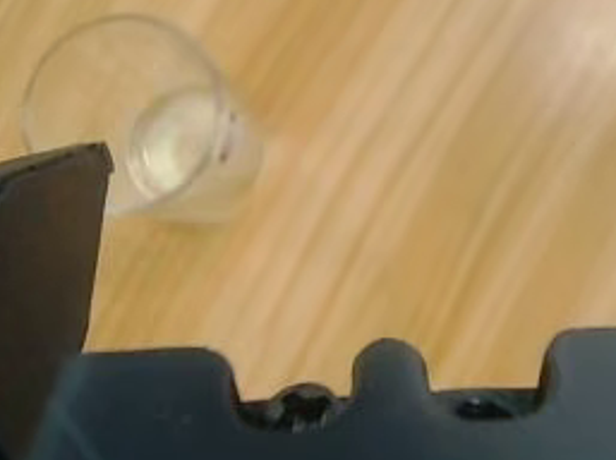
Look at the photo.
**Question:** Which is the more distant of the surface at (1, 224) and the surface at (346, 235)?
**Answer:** surface at (346, 235)

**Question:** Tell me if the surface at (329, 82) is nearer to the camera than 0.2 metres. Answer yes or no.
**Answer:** No.

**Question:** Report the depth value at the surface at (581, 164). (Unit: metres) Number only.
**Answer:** 0.298

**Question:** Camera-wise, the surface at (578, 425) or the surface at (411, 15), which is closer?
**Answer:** surface at (578, 425)

